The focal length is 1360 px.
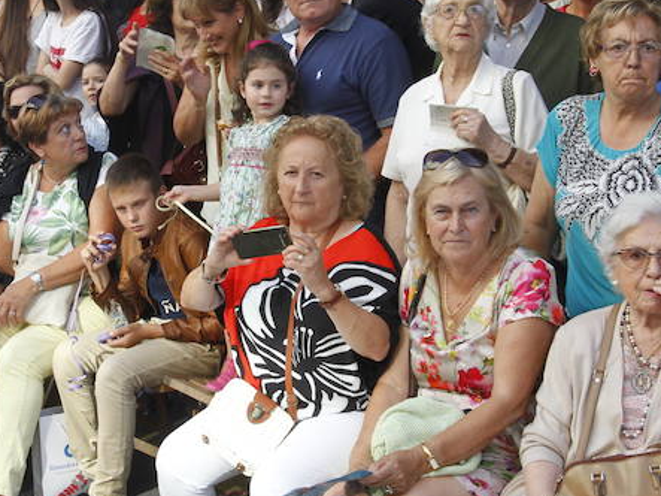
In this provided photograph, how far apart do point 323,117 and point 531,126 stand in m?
0.69

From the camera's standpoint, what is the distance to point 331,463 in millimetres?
3973

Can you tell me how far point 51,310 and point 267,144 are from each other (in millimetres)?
1145

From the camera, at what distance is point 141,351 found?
4828 mm

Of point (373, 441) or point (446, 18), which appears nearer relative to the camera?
point (373, 441)

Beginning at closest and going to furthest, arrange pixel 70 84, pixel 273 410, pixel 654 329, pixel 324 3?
pixel 654 329 < pixel 273 410 < pixel 324 3 < pixel 70 84

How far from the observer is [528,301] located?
3681mm

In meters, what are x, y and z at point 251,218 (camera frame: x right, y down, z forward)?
(-0.28, -0.10, 4.85)

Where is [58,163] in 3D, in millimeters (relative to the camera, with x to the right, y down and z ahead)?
(-1080, -335, 5395)

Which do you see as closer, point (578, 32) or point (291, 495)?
point (291, 495)

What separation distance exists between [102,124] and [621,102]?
278 cm

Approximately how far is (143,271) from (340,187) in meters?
1.19

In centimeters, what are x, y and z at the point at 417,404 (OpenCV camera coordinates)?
(24, 43, 377)

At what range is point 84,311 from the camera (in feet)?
17.1

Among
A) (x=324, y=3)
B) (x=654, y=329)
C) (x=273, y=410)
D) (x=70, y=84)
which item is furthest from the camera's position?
(x=70, y=84)

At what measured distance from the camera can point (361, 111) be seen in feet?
16.6

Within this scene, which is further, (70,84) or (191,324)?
(70,84)

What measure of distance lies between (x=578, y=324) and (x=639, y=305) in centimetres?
19

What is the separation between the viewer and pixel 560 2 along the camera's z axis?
21.5 feet

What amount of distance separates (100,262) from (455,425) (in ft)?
6.36

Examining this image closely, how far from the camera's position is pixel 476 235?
12.3 ft

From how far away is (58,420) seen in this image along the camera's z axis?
507 cm

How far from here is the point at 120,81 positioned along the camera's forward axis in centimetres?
607
